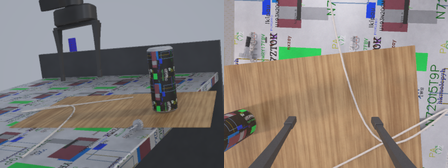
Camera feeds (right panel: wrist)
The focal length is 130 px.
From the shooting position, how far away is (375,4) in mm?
222

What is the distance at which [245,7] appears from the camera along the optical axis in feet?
0.765

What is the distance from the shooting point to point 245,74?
23.9 cm

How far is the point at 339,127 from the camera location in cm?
23.7

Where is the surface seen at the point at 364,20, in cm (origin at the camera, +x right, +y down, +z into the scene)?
(4.9, -10.9, 22.5)

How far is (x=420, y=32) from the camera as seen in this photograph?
221mm

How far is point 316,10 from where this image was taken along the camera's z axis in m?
0.228

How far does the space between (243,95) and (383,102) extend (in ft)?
0.840

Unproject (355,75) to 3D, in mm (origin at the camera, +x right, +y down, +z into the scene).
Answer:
(34, -16, 230)

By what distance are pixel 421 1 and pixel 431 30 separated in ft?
0.170

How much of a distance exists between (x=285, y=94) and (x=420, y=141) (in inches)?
10.12

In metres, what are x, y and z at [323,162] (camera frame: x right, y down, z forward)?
(-0.024, 0.146, 0.242)

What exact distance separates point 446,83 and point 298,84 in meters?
0.259

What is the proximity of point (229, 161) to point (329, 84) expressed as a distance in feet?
0.805

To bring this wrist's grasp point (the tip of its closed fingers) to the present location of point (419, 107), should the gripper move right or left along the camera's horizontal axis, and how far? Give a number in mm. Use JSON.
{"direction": "right", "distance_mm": 150}

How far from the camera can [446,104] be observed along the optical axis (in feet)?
0.743

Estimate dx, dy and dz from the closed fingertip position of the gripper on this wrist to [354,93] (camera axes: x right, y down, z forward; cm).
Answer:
(3.6, -2.5, 7.8)

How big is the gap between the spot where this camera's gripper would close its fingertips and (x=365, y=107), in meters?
0.096

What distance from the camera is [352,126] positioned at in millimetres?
236

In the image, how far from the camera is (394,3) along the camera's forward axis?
0.220 meters

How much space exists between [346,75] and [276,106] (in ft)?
0.459
